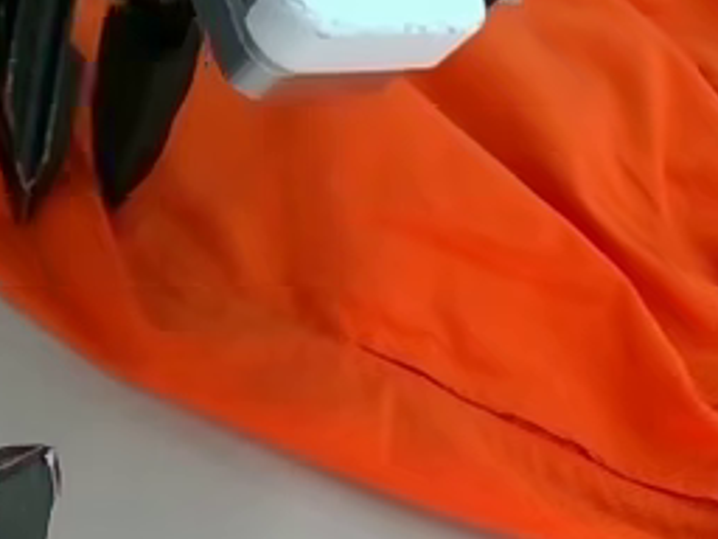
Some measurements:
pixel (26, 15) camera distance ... 24.5 cm
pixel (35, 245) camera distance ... 27.3 cm
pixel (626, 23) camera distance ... 40.1 cm
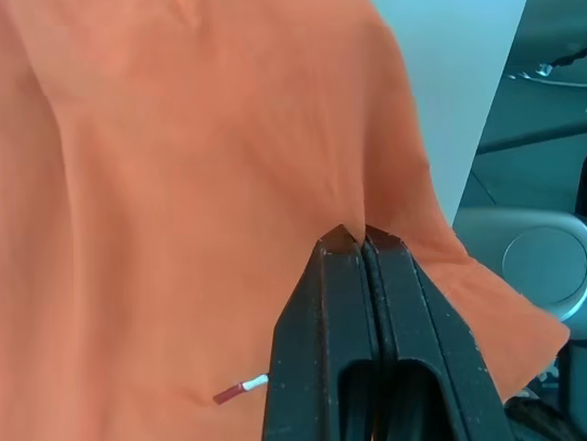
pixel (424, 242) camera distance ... 10.2 cm
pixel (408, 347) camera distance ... 6.1 cm
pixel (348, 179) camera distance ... 8.6 cm
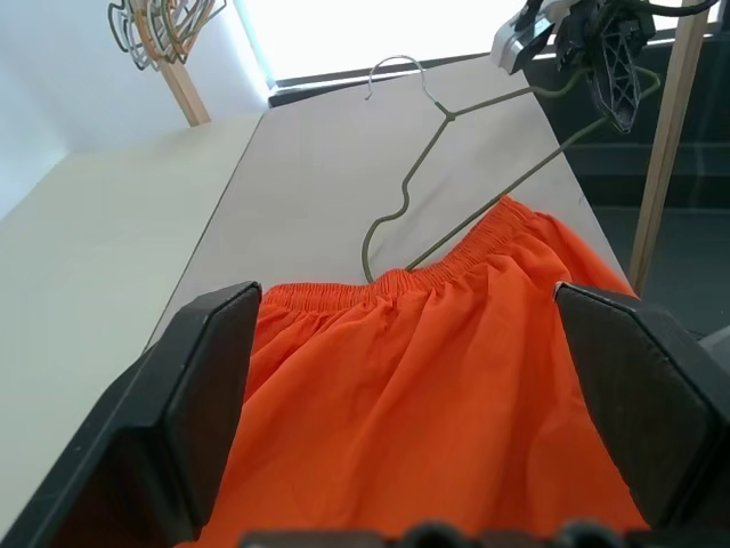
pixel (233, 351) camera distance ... 8.5 cm
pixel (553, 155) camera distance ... 43.7 cm
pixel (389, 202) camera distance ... 45.4 cm
